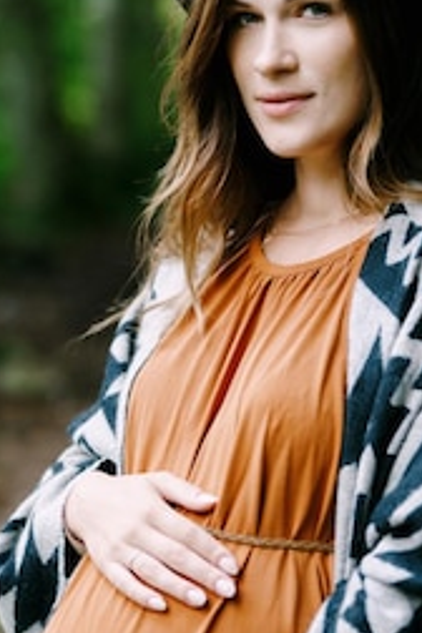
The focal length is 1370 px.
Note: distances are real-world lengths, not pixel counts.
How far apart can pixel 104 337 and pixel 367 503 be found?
340 inches

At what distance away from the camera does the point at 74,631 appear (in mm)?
2117

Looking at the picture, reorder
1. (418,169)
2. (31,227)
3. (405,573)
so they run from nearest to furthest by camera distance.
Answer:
(405,573), (418,169), (31,227)

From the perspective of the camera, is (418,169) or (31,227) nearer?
(418,169)

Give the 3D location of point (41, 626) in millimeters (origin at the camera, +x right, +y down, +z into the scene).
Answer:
(-291, 533, 2376)

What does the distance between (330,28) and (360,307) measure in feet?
1.42

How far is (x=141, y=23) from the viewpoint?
1685cm

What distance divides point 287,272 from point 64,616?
2.12 feet

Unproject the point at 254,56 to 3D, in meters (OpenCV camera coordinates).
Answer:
(0.07, -0.40, 2.12)

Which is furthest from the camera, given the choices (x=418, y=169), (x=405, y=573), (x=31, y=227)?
(x=31, y=227)

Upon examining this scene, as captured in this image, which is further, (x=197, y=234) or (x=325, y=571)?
(x=197, y=234)

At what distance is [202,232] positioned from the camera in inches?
91.8

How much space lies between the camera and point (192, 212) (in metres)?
2.33

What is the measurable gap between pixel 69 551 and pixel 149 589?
12.1 inches

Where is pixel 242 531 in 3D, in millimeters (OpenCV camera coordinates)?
(45, 310, 1987)

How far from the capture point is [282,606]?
6.38 ft

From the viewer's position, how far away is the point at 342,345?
1.98 meters

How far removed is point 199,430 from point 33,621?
0.53 meters

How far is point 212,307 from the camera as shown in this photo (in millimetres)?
2239

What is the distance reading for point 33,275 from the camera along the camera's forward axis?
507 inches

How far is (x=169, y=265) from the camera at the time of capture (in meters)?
2.40

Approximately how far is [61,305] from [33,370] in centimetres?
240
